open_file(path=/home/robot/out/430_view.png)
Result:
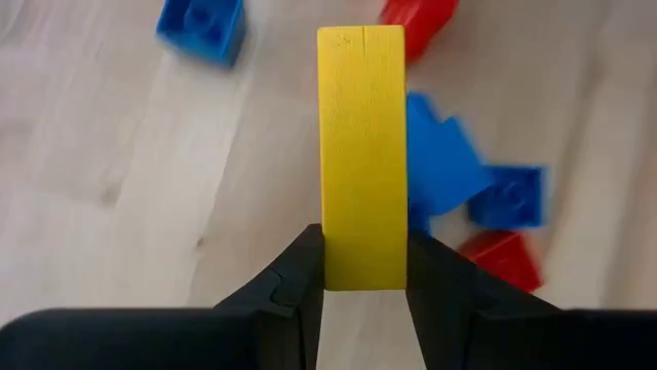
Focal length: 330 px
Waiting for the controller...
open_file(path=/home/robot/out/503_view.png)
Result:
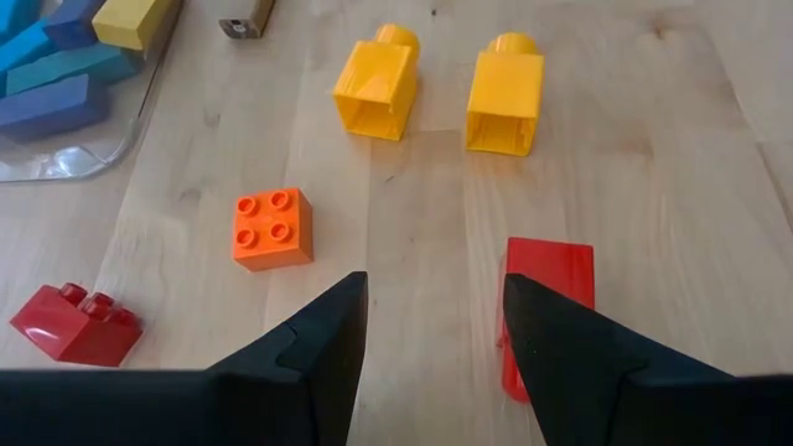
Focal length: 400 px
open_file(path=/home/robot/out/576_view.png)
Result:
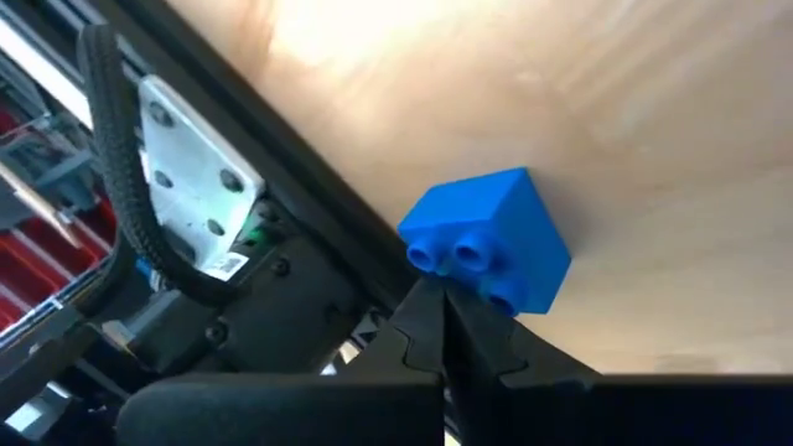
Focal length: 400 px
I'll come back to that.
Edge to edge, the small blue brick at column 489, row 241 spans four centimetres.
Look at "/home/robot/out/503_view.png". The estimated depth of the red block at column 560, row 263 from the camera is fifteen centimetres.
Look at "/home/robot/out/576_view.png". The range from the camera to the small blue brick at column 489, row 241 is eight centimetres.
